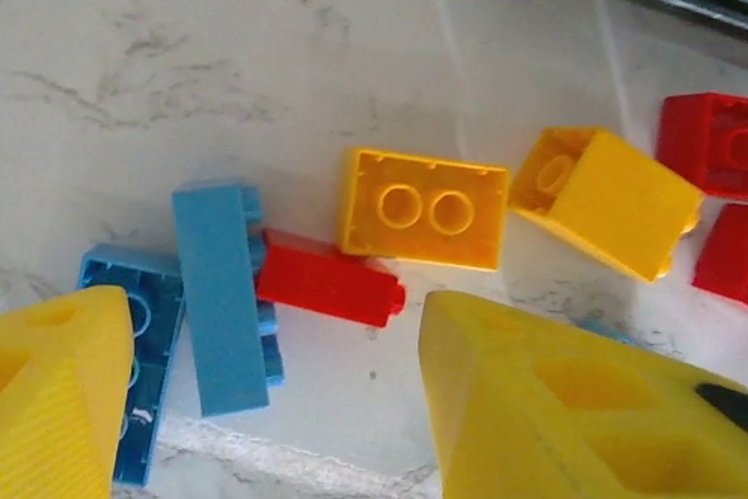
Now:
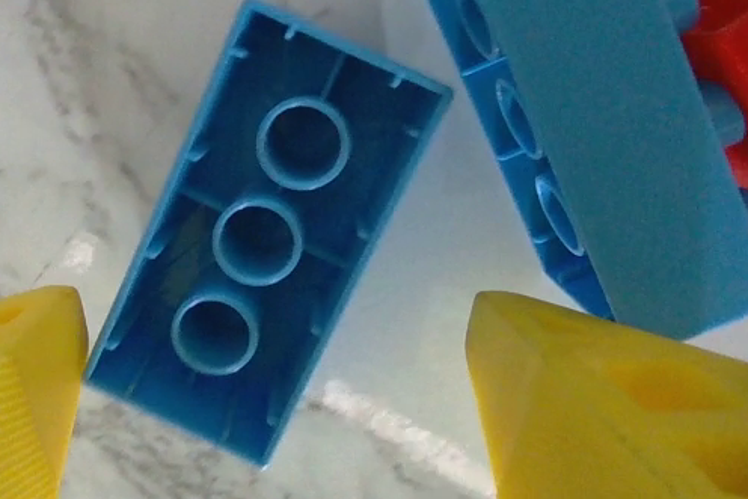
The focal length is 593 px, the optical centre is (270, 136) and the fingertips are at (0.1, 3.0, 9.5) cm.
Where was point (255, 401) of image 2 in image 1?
[130, 452]
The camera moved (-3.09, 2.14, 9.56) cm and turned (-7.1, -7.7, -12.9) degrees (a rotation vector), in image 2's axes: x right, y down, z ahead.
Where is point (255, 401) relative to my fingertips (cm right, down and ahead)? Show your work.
Same point in image 1: (130, 452)
Lens distortion: small
Without the rotation = (130, 452) rotated by (7.1, 7.7, 12.9) degrees = (163, 329)
Disparity in x = 163 - 255 = -92 px
Pixels from centre = 163 - 270 = -107 px
Depth = (focal length * move right - pixels from centre * move ahead) / disparity = (593 * (-3.09) - (-107) * 9.56) / (-92) = (-1832.37 - (-1022.92)) / (-92) = -809.45 / (-92) = 8.8 cm
Right of the camera = (x - centre x) * depth / focal length = (255 - 270) * 8.8 / 593 = -0.2 cm
Down from the camera = (y - centre y) * depth / focal length = (401 - 136) * 8.8 / 593 = 3.9 cm
From the fingertips = (right, down, depth) - fingertips = (-0.2, 3.9, 8.8) - (0.1, 3.0, 9.5) = (-0.3, 0.9, -0.7) cm
Would closing now pinch that exact spot? yes
